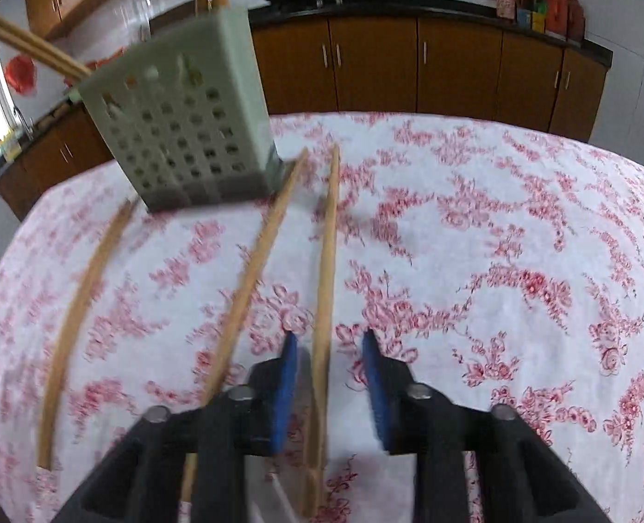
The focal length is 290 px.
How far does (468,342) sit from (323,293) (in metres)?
0.08

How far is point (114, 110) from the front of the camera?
14.1 centimetres

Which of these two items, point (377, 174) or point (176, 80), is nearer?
point (176, 80)

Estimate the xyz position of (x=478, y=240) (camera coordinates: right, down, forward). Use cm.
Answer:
(9.9, -1.4, 16.1)

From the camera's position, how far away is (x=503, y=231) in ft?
0.54

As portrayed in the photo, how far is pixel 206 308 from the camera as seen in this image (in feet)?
0.50

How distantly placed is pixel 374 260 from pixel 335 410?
0.281 ft

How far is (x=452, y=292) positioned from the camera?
5.55 inches

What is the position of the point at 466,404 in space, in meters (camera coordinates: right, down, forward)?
(0.064, 0.063, 0.103)

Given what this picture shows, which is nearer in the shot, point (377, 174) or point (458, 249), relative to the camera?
point (458, 249)

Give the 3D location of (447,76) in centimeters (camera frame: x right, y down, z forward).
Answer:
(56.8, -85.6, 101.0)

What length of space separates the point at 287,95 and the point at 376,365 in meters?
1.37

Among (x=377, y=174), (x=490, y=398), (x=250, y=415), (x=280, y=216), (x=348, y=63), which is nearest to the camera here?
(x=250, y=415)

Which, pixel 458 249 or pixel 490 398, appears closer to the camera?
pixel 490 398

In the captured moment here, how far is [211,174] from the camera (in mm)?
195

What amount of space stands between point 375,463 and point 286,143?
26.9 cm

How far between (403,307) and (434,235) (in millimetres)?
57

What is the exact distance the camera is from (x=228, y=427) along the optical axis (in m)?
0.06

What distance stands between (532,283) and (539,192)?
4.28 inches

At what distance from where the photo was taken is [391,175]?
21.3 cm

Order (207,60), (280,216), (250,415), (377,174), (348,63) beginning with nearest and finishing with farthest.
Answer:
(250,415), (207,60), (280,216), (377,174), (348,63)

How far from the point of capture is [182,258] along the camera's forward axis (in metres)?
0.18

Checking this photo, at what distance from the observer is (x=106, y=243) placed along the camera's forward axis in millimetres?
210
